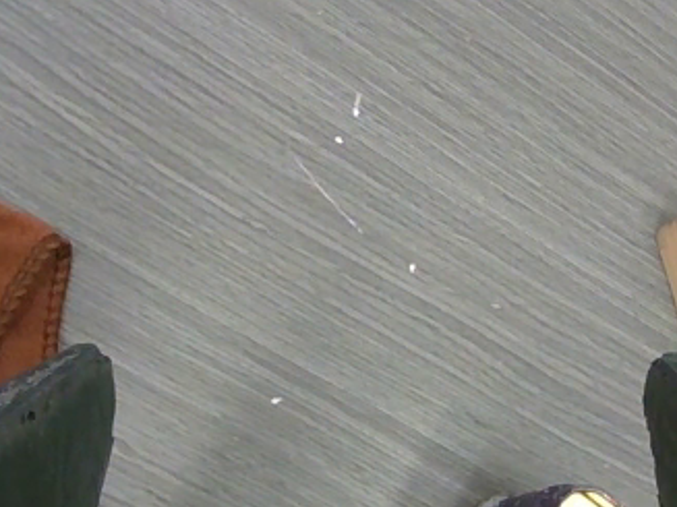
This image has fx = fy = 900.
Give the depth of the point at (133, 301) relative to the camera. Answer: 29.6cm
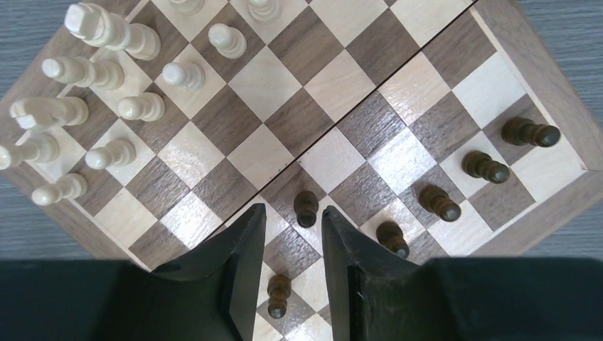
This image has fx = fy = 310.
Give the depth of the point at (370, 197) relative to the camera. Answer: 18.7cm
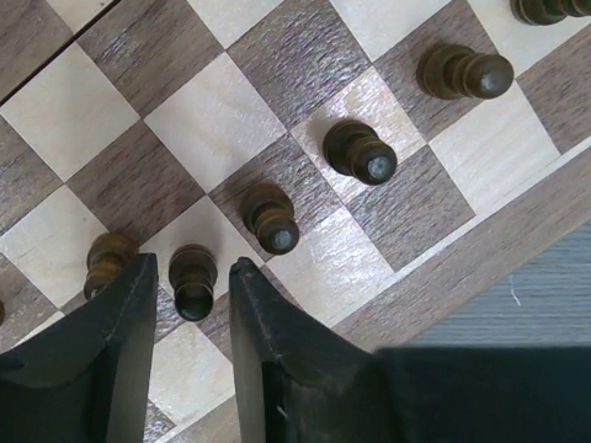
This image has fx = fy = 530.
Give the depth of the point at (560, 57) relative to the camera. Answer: 16.7cm
